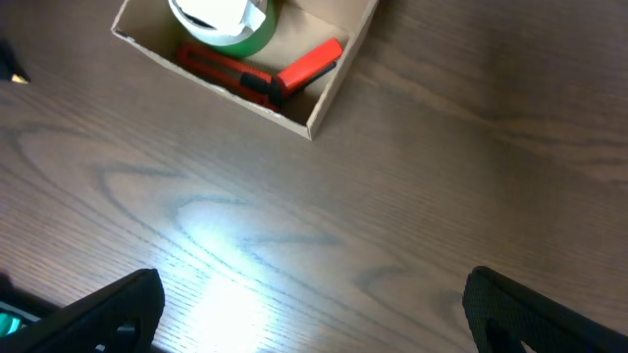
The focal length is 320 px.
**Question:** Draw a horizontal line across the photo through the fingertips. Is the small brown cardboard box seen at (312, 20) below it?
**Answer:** No.

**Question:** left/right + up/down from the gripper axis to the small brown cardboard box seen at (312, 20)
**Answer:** The gripper should go 0.1 cm left and 8.2 cm up.

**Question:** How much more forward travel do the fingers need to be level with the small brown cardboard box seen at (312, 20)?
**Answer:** 33.2 cm more.

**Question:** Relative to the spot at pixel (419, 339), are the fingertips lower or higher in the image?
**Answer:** The fingertips are higher in the image.

